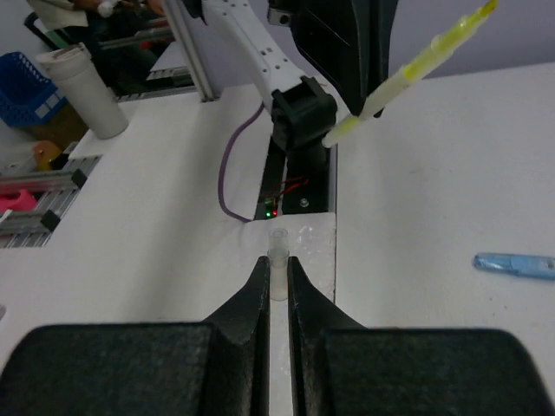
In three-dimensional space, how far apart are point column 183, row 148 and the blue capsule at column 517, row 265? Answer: around 589 mm
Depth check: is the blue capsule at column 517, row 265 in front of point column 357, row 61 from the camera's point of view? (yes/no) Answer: no
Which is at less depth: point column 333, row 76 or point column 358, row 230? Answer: point column 333, row 76
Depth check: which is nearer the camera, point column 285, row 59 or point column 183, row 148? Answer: point column 285, row 59
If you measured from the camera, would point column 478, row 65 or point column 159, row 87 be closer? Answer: point column 478, row 65
